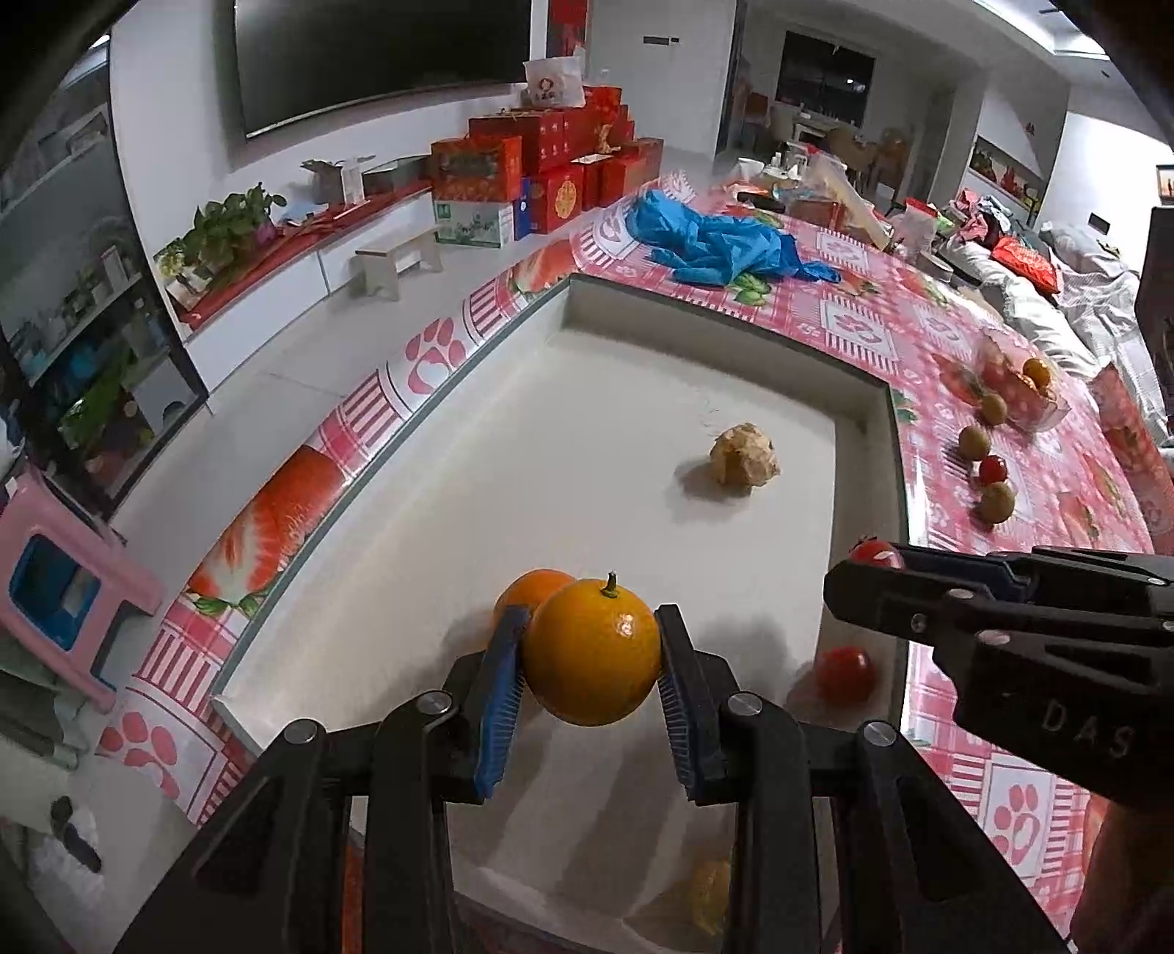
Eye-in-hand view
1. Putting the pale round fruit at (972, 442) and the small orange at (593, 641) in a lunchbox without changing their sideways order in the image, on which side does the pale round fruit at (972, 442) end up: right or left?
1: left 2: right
2
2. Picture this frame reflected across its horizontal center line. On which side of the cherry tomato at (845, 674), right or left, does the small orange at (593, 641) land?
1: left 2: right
1
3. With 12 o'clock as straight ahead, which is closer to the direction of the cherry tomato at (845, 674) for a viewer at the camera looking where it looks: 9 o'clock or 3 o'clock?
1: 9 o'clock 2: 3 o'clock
2
